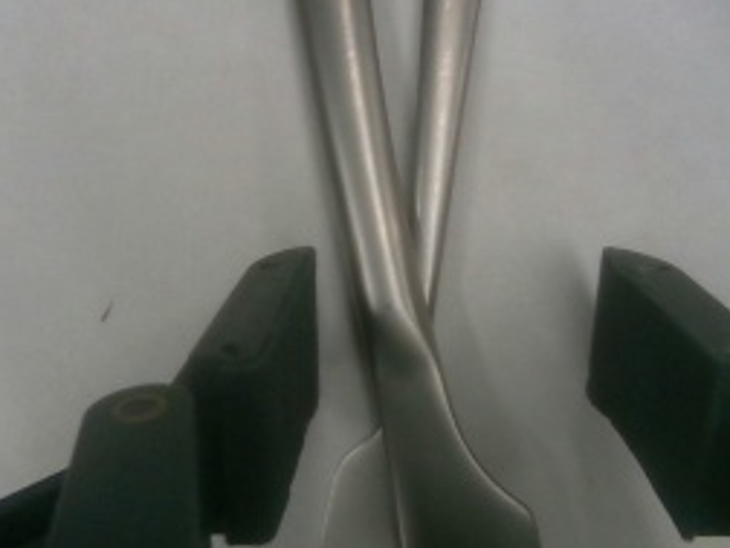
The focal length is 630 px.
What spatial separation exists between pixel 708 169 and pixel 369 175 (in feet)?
0.203

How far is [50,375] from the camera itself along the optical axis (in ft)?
0.383

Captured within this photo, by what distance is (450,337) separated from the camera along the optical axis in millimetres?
112

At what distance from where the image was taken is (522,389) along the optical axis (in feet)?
0.362

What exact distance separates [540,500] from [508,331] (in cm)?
2.9

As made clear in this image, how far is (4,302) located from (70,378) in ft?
0.062

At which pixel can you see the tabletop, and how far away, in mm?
(4, 123), 121 mm

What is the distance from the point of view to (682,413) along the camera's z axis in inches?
2.77

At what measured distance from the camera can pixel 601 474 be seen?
0.356 ft

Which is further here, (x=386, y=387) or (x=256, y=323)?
(x=386, y=387)

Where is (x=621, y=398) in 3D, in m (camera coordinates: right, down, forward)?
(0.035, 0.017, 0.084)

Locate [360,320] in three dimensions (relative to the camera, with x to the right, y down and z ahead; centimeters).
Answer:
(-0.1, 0.8, 11.2)

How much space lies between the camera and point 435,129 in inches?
4.44

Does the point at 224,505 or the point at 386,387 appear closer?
the point at 224,505

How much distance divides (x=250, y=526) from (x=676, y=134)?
97 millimetres

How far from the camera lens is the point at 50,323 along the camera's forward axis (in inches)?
4.63

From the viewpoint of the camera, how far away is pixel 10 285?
0.119 m
